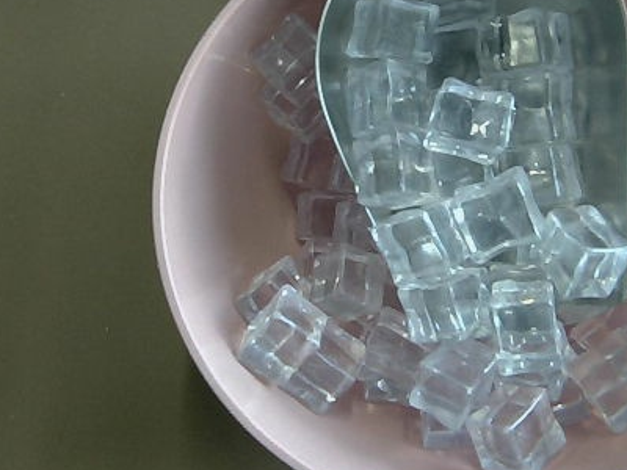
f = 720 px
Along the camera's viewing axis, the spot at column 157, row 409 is 32.4cm out.
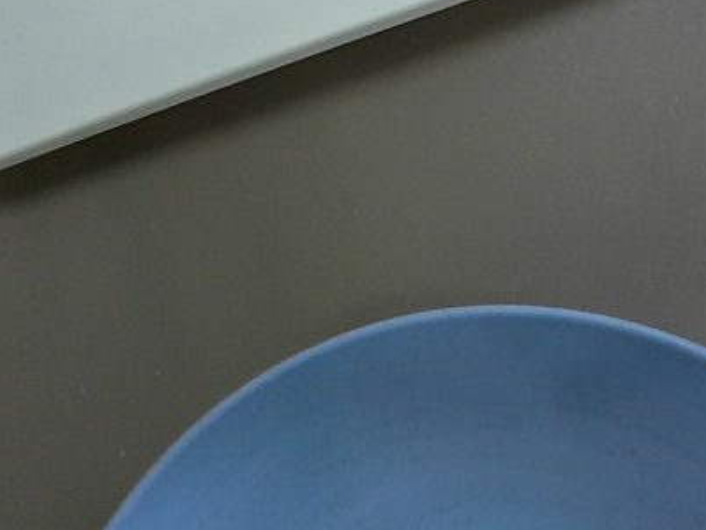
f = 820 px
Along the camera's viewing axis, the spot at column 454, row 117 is 24.5cm out.
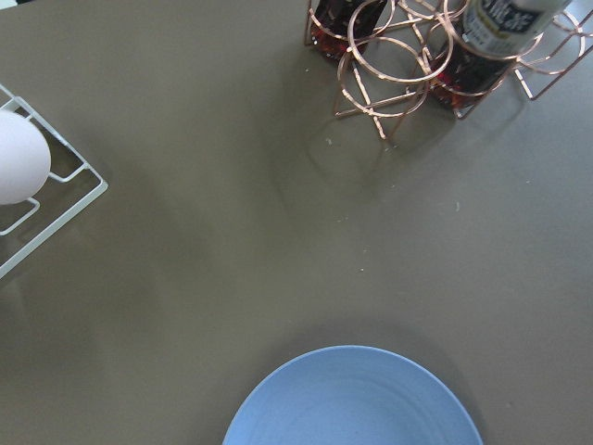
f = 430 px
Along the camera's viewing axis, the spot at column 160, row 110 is 44.6cm out.
